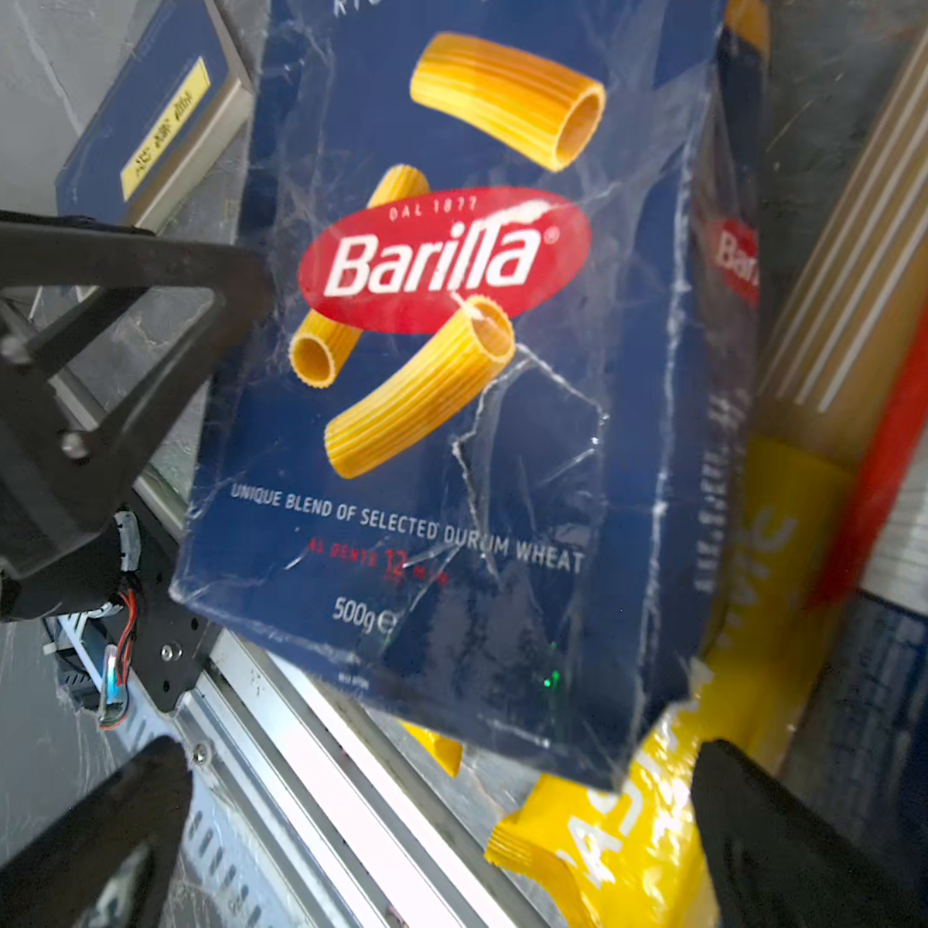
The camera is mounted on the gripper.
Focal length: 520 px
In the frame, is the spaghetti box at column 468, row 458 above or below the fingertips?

above

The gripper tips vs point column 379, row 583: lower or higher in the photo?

lower

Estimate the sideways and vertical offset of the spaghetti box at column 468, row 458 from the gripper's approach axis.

0.7 cm to the right / 3.3 cm up

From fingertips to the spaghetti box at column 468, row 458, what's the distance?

6.0 cm

